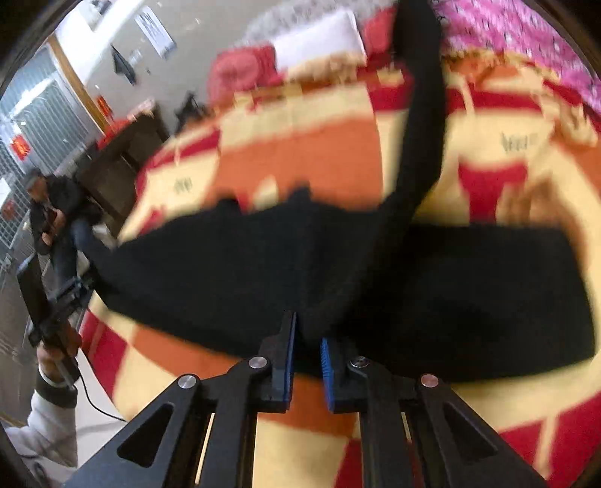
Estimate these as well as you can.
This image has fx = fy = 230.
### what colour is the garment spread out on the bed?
it's black.

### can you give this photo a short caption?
robot gripper over clothing on a bed

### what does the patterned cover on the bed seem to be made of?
soft fabric

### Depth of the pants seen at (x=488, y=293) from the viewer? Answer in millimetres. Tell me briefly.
The camera is 104 millimeters from the pants seen at (x=488, y=293).

